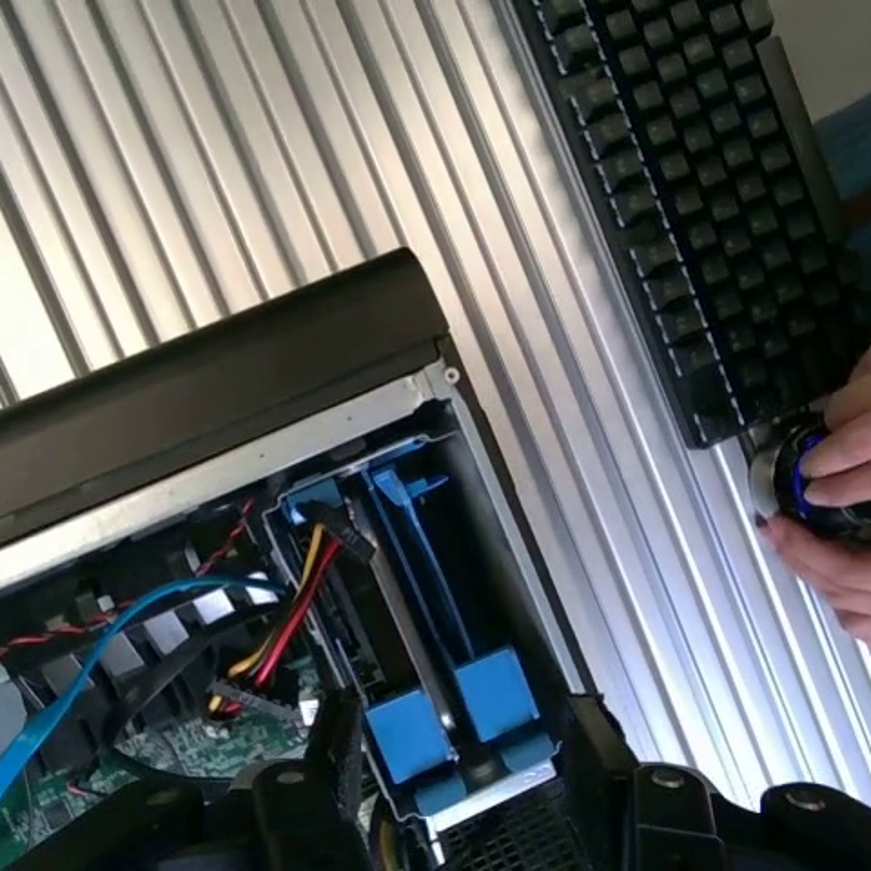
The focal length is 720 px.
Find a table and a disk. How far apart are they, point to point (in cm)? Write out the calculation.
Table: pixel (98, 180), depth ≈ 37.1 cm
Disk: pixel (434, 723), depth ≈ 23.4 cm
Gap across the image ≈ 28.5 cm
Depth gap = 37.1 − 23.4 = 13.7 cm
Straight-line distance = √(gap across the image² + depth gap²) = √(28.5² + 13.7²) = 31.6 cm
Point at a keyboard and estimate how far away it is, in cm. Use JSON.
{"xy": [679, 180], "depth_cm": 37.0}
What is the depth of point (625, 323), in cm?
40.6
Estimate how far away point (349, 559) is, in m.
0.23
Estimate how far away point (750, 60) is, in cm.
37.5
